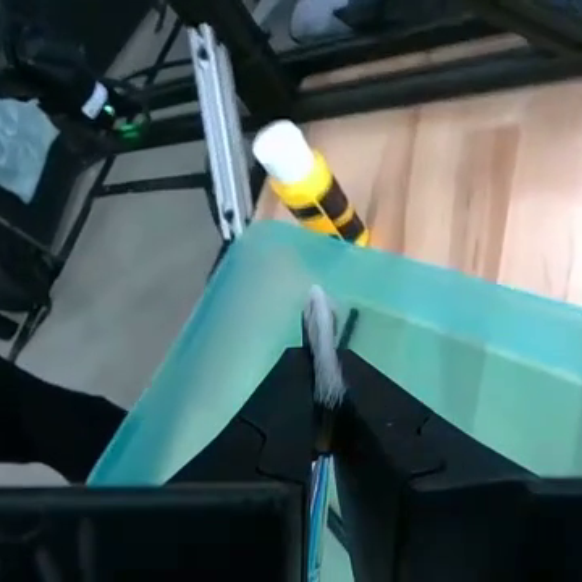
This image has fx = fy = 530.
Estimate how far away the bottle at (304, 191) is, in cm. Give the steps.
True size ≈ 3.0 cm
Opposite edges: (285, 204), (332, 175)
Size in the image = √((332 − 285)² + (204 − 175)²) = 55 px
Distance = focal length × true size / size in the image = 530 × 3.0 / 55 = 28.9 cm
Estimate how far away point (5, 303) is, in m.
2.012
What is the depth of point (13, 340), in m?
2.050
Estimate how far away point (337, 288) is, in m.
0.311
